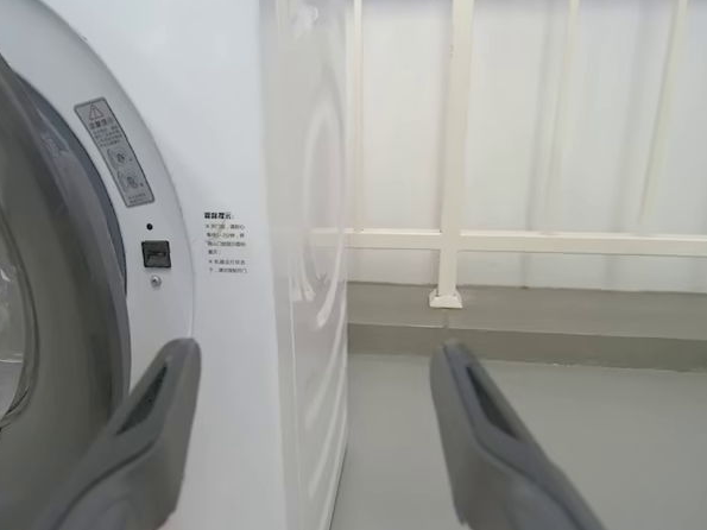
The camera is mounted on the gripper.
the spot at pixel (342,498) depth estimate:
802 mm
the white railing @ (459,81) farther than the spot at pixel (235,428) by:
628 mm
the white railing @ (459,81)–the spot at pixel (235,428) distance:
828 mm
the spot at pixel (145,7) z distance from camera:
351 mm
spatial distance the spot at pixel (506,37) to the spot at pixel (18,171):
1041 mm
Euclidean distance the spot at pixel (342,498) to the spot at pixel (701,143):
975 mm
